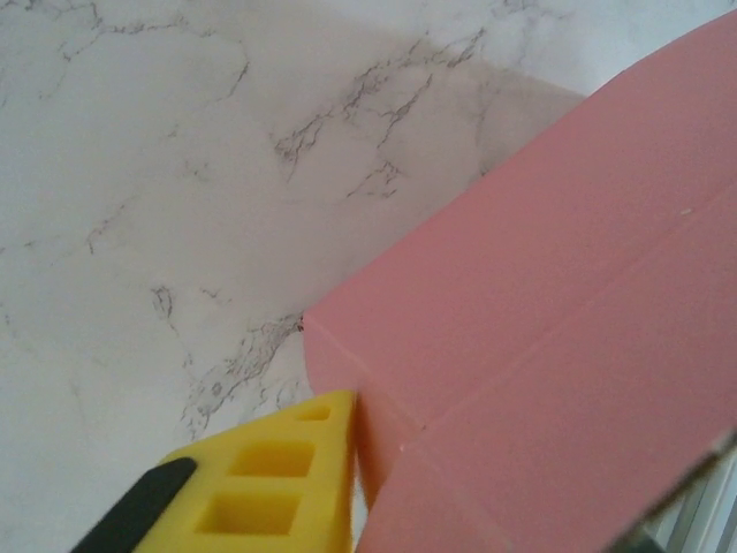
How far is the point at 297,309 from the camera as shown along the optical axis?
0.673 ft

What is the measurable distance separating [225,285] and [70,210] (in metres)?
0.070

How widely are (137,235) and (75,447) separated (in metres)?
0.091

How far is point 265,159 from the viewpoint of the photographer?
20.4 centimetres

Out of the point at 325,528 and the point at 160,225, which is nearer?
the point at 325,528

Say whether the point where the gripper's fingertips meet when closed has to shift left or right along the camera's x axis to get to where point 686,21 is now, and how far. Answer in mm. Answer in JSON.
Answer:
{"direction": "right", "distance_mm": 184}

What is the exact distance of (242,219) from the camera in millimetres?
201

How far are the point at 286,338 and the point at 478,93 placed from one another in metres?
0.154

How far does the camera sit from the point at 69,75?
7.37 inches

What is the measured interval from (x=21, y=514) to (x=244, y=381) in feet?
0.325

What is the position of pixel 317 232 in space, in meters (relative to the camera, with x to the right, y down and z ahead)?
(-0.023, -0.020, 0.208)

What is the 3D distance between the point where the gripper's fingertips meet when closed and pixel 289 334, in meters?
0.115

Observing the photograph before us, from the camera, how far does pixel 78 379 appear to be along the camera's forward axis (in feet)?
0.606

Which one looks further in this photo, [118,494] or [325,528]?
[118,494]

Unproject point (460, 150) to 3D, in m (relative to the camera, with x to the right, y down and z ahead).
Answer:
(0.046, -0.062, 0.225)

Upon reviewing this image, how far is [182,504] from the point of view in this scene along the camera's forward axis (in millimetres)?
55

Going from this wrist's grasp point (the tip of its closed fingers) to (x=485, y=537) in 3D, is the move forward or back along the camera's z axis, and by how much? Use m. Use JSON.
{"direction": "back", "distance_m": 0.046}

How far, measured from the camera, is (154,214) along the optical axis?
19.3 centimetres

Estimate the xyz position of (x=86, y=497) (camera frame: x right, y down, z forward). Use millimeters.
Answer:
(-116, 92, 184)

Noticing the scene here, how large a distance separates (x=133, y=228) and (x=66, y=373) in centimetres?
6.5

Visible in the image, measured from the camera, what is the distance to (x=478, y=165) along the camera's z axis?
0.744 ft

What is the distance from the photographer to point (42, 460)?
0.594 feet

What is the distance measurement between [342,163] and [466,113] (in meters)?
0.070

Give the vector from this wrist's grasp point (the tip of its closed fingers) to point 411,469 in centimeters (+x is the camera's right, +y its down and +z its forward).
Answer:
(0.5, -0.2, -3.1)

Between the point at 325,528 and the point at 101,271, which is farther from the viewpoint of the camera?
the point at 101,271
